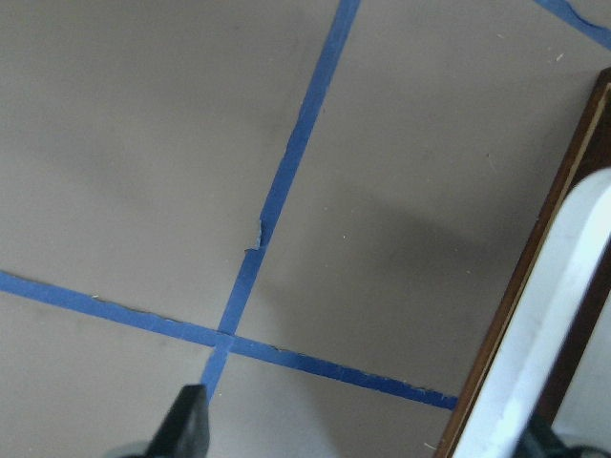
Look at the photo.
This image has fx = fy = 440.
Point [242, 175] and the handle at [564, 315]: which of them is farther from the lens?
point [242, 175]
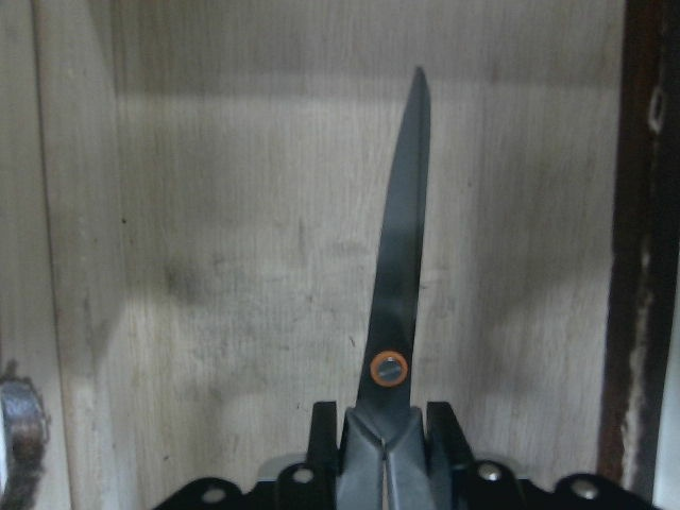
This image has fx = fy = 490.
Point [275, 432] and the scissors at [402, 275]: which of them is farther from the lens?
point [275, 432]
